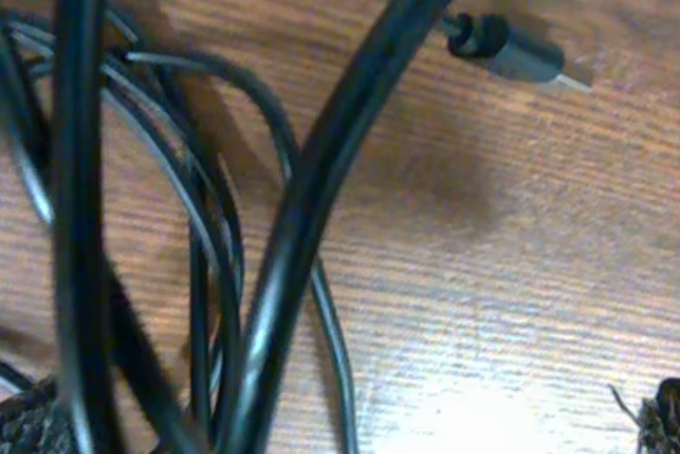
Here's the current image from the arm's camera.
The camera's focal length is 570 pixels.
Q: Would it be wrong to say the black USB plug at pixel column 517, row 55 is in the right half of the picture?
A: No.
Q: If this photo were printed and then turned round through a half circle, which side would the black USB plug be on, right or left?
A: Left.
